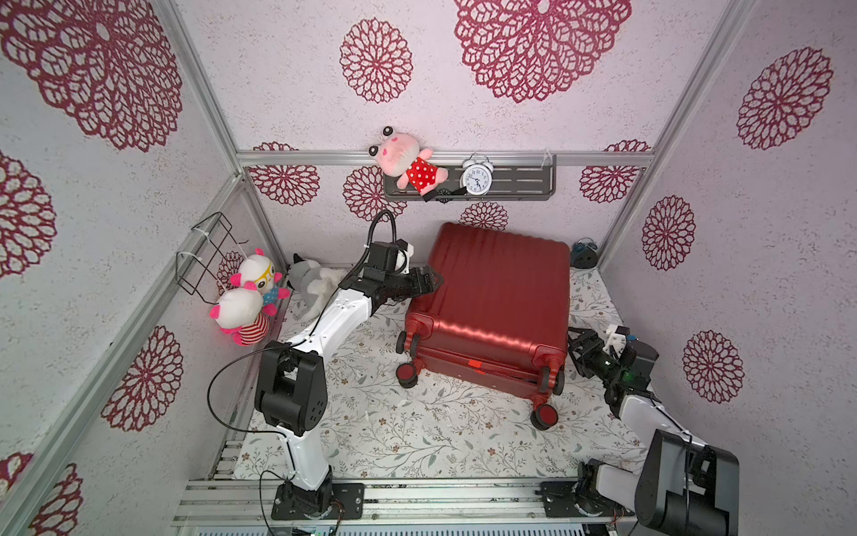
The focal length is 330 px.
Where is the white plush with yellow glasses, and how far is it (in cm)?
(256, 272), 95.2 cm
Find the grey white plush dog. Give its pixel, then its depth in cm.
(306, 277), 107.6 cm
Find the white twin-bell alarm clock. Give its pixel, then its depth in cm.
(477, 172), 92.1 cm
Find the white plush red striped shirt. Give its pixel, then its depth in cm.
(237, 311), 86.7 cm
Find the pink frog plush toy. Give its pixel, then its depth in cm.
(403, 158), 84.9 cm
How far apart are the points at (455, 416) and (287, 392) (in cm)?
50.4
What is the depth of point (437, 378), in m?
0.954
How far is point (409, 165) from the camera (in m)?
0.868
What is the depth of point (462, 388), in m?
0.933
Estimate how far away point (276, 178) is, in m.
1.010
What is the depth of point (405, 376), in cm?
91.1
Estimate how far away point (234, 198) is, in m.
0.922
